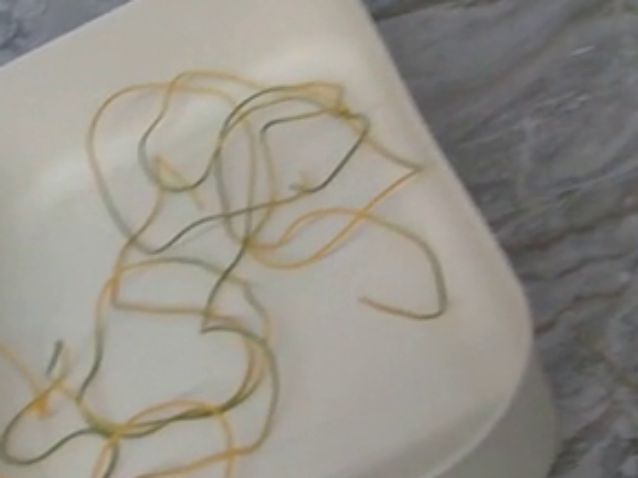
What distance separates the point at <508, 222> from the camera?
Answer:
393 mm
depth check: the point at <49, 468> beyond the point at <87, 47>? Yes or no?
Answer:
no
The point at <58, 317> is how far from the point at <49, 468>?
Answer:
93 mm
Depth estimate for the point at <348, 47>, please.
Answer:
506 mm
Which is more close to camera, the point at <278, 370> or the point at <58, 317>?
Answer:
the point at <278, 370>
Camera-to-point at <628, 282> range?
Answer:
344 mm
